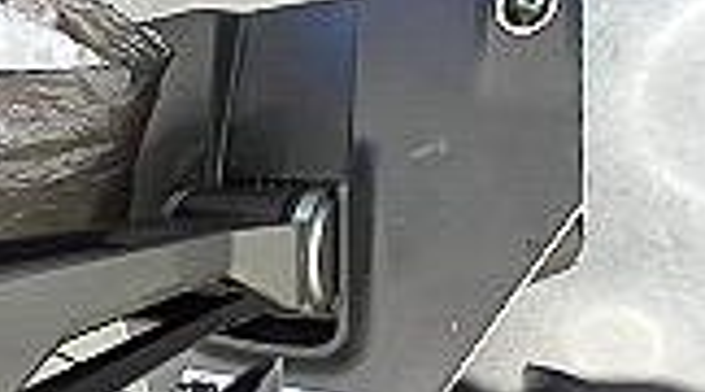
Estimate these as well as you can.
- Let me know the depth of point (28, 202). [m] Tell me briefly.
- Point (28, 202) lies at roughly 0.280 m from the camera.
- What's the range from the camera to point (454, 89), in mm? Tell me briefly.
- In this image, the depth of point (454, 89) is roughly 395 mm.
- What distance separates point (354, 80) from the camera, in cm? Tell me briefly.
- The camera is separated from point (354, 80) by 42.5 cm.
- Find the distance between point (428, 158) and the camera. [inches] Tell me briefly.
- Point (428, 158) has a depth from the camera of 15.6 in.
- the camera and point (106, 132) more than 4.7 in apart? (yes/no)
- yes
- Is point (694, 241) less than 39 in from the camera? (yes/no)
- yes
